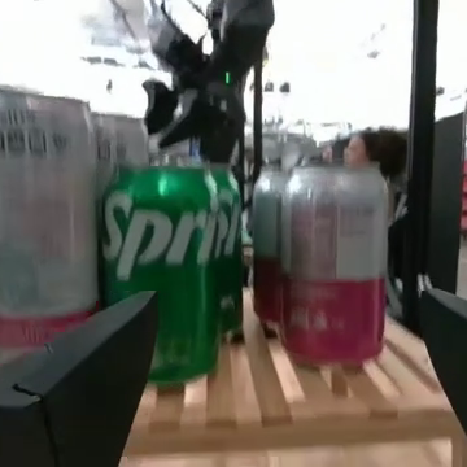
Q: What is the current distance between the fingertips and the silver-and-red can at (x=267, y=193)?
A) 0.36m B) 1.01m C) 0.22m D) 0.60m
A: C
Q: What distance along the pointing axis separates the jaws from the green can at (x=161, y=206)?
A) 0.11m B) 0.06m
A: A
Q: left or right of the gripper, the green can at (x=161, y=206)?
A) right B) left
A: B
